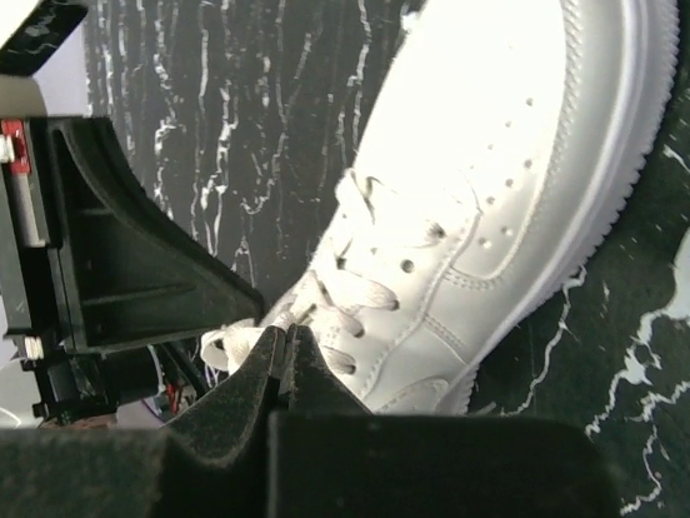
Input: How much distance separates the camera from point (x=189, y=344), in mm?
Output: 553mm.
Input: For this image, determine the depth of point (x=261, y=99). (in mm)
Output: 354mm.
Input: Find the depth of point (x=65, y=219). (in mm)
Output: 214mm.
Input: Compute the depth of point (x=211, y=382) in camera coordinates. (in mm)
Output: 520mm.
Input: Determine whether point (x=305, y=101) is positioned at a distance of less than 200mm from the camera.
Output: No.
